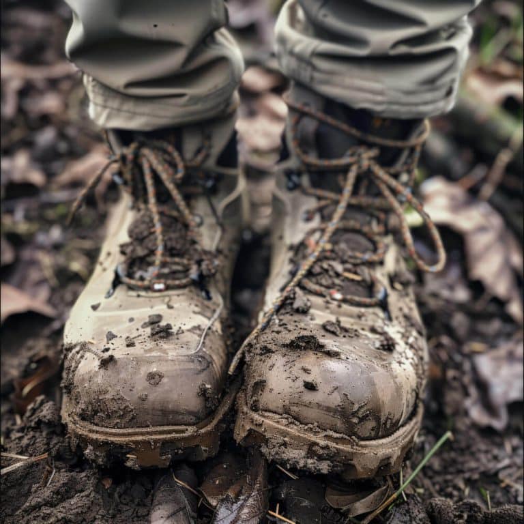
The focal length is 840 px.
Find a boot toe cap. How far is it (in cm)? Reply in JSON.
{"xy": [336, 387], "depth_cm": 48.4}
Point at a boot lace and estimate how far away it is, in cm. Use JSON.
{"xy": [356, 199], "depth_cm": 59.5}
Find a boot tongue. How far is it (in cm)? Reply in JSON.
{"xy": [338, 148], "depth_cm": 60.2}
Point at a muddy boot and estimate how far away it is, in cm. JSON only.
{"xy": [339, 298], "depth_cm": 55.7}
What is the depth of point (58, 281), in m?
0.70
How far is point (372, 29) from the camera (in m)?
0.56
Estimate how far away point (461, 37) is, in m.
0.58
